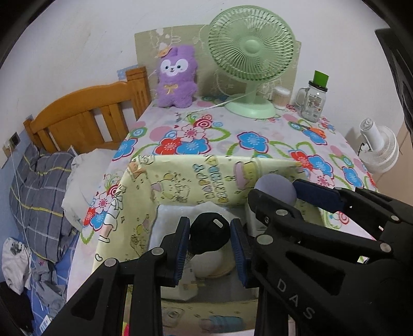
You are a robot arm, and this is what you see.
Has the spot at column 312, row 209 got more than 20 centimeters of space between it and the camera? No.
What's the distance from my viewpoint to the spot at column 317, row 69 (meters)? Maybe 0.402 meters.
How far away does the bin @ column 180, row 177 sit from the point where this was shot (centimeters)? The bin @ column 180, row 177 sits about 18.0 centimeters away.
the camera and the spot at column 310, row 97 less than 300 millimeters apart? No.
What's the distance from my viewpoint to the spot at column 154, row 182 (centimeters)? It's roughly 18.9 centimeters from the lens.
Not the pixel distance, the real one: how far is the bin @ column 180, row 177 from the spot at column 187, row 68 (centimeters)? Roughly 40.0 centimeters.
